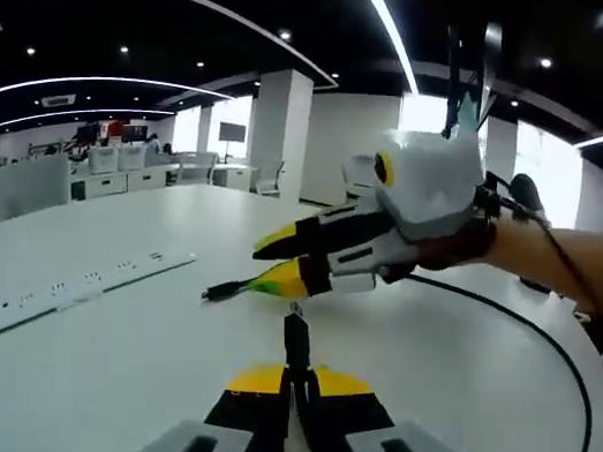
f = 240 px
Prompt: How much distance separates the camera from the white desk seen at <114, 369>? Round it. Say it as you would aloud.
Response: ten centimetres

Prompt: Say whether the point at <178, 358> sits closer to the lens than the point at <134, 296> does.
Response: yes

Prompt: Give the depth of the point at <205, 359> relative to the camera. Round it. Say it as you would aloud.
Response: thirteen centimetres

Prompt: From where this photo was taken, how far away is the point at <348, 279>? Round it. Say it as you would aloud.
Response: eighteen centimetres

Prompt: what's the real distance the white desk seen at <114, 369> to the point at <302, 77>
Round it. Say it as you would aloud.
Response: four hundred sixty-two centimetres

Prompt: Checking: how far is the point at <314, 391> from my camera right now? Round it. Say it as you would aloud.
Response: eight centimetres

Prompt: What's the as-the-crow-flies distance from the point at <348, 279> to the point at <314, 391>? Round it. Say it as you would aloud.
Response: ten centimetres

